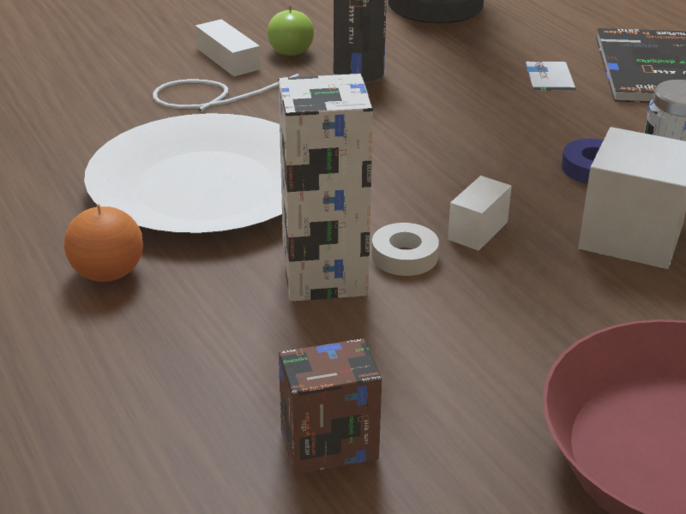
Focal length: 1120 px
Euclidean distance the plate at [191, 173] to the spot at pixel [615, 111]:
0.53 m.
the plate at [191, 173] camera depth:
1.24 m.
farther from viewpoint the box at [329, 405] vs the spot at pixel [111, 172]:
The spot at pixel [111, 172].
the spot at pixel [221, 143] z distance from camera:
1.29 m.
